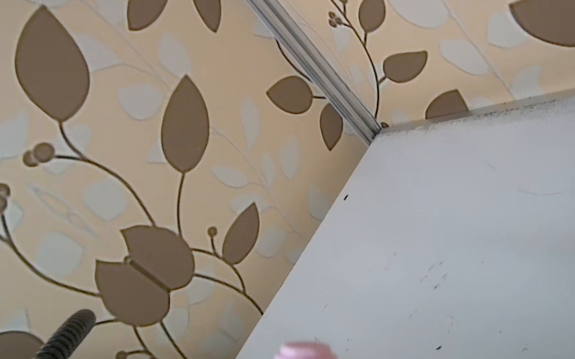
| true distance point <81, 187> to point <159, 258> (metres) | 0.161 |
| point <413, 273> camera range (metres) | 0.530 |
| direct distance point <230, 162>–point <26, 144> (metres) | 0.313 |
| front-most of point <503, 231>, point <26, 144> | point <503, 231> |
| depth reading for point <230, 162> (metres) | 0.794 |
